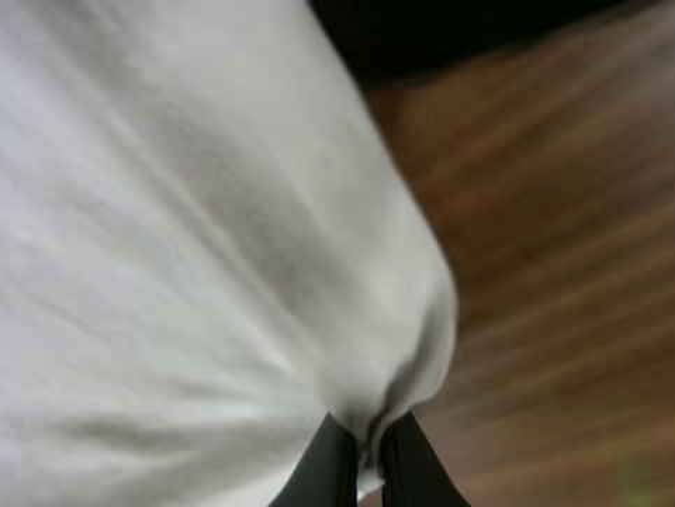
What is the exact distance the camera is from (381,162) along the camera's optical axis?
0.07m

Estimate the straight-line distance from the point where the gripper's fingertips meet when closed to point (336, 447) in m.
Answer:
0.03

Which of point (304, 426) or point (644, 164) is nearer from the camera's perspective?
point (644, 164)

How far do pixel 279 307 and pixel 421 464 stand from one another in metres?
0.04

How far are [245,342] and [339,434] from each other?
1.00 inches

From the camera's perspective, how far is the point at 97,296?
0.09 metres

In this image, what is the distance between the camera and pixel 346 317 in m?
0.08

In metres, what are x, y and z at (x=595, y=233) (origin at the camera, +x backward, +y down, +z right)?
(-0.067, -0.003, 0.040)

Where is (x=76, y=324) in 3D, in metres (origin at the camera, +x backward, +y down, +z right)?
(-0.090, 0.013, -0.049)

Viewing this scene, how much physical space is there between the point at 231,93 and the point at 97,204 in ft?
0.10

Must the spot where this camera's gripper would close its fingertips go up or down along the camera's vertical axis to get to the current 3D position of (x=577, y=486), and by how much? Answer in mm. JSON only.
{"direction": "down", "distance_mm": 24}

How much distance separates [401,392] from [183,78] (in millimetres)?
66

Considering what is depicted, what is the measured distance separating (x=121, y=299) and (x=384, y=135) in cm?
5.6

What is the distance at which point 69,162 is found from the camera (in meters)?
0.07

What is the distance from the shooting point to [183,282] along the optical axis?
82 mm

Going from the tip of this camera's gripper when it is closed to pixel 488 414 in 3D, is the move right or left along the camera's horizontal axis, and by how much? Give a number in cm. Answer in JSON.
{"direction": "right", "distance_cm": 2.4}

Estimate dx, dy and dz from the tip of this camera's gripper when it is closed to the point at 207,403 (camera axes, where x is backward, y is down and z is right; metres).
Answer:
(-0.004, -0.003, -0.035)

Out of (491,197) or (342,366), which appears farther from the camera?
(342,366)

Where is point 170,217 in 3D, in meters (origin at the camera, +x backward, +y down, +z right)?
(-0.075, -0.006, -0.026)

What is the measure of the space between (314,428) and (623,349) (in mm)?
64

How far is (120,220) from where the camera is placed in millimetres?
76

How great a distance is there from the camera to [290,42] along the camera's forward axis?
0.06m

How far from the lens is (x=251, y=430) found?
10.1 cm

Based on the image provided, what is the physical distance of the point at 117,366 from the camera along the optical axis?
0.10 m
